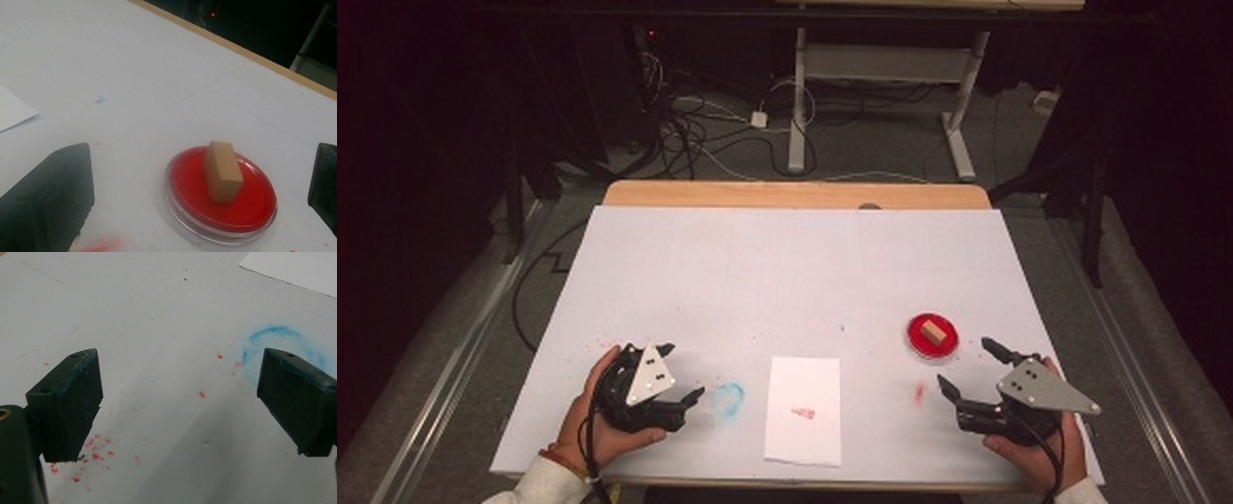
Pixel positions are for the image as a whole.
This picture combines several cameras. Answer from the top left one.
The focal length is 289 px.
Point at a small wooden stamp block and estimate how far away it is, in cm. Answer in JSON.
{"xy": [223, 171], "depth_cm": 17.2}
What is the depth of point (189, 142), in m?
0.248
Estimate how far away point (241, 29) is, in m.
1.718
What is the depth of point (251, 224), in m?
0.176
